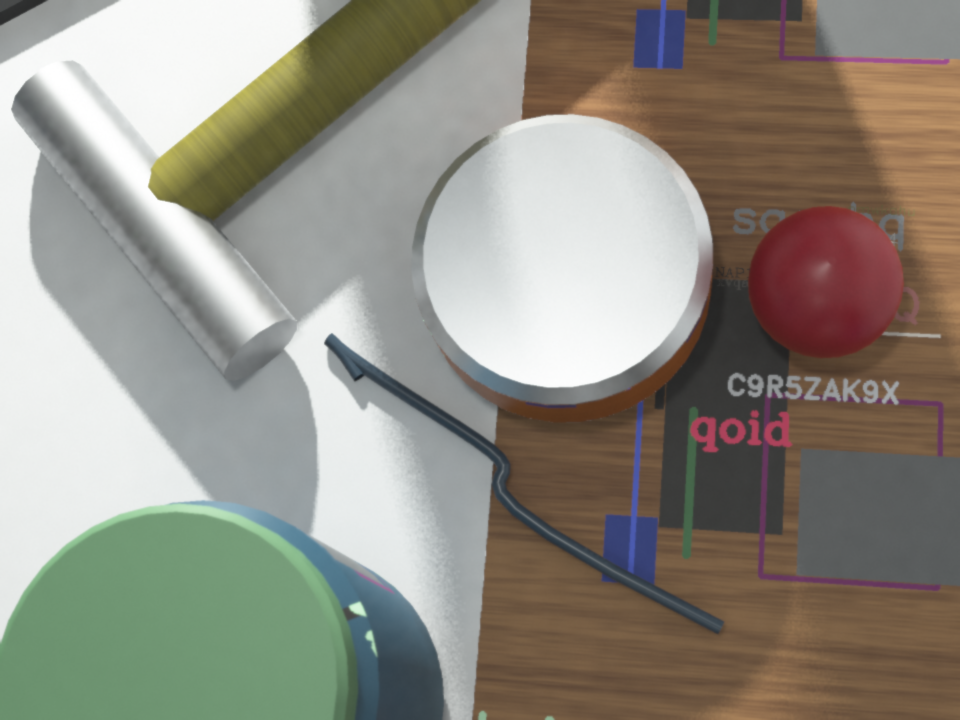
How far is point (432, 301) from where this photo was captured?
0.457 m

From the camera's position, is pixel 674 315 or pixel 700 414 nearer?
pixel 674 315

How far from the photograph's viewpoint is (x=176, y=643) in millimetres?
346

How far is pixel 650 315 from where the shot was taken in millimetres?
449

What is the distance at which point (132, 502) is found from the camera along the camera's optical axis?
19.29 inches

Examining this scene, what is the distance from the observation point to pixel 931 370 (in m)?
0.473

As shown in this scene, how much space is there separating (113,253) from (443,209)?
4.49 inches

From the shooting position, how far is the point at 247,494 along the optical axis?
486mm

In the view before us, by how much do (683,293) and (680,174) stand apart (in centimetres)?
3.5

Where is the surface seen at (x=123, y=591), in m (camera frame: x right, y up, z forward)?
(-0.076, -0.050, 0.350)

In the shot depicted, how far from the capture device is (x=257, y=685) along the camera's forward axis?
342 mm

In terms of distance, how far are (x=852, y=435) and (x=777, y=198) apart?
7.5cm

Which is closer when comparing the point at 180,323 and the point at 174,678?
the point at 174,678

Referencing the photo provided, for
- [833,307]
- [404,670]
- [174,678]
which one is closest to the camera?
[174,678]

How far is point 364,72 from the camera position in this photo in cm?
49.2

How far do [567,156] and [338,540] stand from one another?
13.0 cm

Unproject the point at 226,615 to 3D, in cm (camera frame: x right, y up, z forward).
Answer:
(-5.4, -5.4, 34.6)

